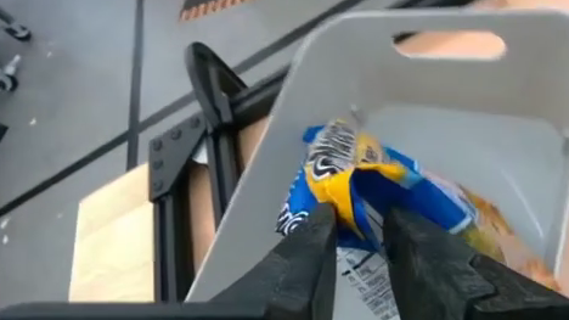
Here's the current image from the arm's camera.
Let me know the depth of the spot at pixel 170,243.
around 290 mm
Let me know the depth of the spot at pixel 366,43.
around 214 mm
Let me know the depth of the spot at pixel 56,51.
around 2749 mm
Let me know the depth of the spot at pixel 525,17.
around 156 mm
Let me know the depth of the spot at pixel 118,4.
around 2598 mm
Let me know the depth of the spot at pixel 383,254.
around 106 mm
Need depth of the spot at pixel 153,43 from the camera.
around 2150 mm
